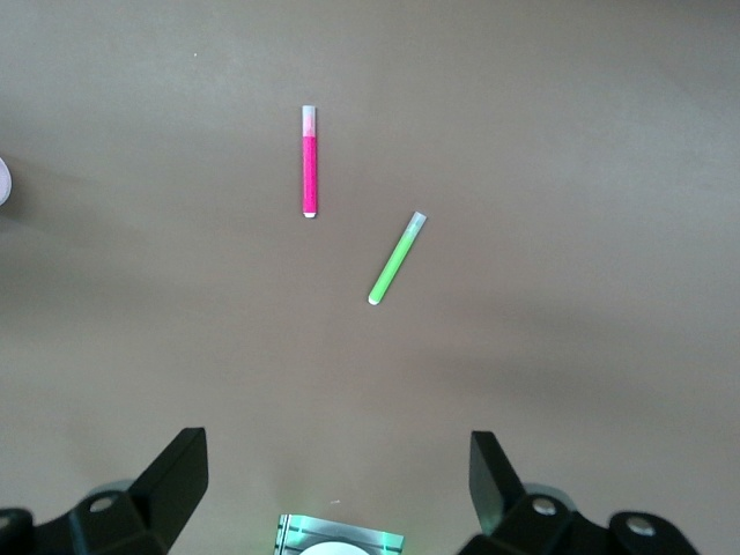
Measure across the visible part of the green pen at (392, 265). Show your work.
Physical size ≈ 13.3 cm
Edge pixels: (371, 304), (421, 214)
Size in the image = √((421 - 371)² + (304 - 214)²) = 103 px
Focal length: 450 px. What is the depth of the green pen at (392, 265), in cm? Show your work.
Distance from the camera = focal length · physical size / size in the image = 450 · 13.3 / 103 = 58.1 cm
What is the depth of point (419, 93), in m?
0.531
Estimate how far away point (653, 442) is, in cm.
63.0
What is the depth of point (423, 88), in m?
0.529
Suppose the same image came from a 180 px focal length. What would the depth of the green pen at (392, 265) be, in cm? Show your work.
Distance from the camera = focal length · physical size / size in the image = 180 · 13.3 / 103 = 23.2 cm
